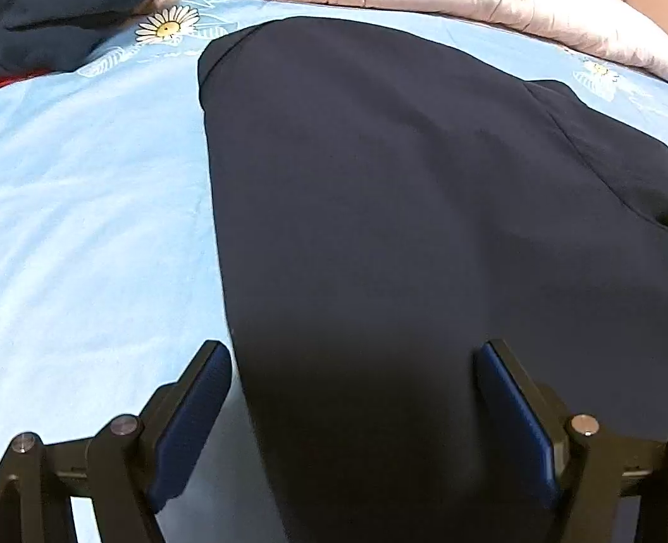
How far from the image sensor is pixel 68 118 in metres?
0.308

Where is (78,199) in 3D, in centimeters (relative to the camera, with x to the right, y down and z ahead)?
(-19.4, -5.1, 24.6)

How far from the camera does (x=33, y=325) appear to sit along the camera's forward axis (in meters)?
0.180

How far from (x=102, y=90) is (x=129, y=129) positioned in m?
0.106

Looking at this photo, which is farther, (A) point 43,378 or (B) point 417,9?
(B) point 417,9

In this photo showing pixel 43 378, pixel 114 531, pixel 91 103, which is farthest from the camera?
pixel 91 103

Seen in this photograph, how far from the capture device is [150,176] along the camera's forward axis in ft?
0.853

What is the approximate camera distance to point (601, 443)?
0.064 meters

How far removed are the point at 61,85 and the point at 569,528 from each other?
54.1 cm

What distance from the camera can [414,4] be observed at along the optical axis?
482 mm

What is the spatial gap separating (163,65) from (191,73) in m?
0.048

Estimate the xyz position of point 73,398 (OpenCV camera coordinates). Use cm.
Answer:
(-13.3, 6.6, 15.9)

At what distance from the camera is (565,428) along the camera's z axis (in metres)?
0.071

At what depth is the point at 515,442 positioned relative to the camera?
8.3cm

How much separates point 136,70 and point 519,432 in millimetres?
472

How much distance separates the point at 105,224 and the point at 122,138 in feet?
0.347

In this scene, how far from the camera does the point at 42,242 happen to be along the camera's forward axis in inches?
8.71

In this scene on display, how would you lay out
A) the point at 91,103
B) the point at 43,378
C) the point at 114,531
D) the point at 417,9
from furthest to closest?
the point at 417,9 > the point at 91,103 > the point at 43,378 > the point at 114,531

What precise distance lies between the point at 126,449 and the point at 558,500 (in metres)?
0.088

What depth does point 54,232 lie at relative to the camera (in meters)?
0.227

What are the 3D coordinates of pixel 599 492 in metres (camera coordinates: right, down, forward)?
(0.047, 0.042, 0.051)

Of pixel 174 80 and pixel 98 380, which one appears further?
pixel 174 80
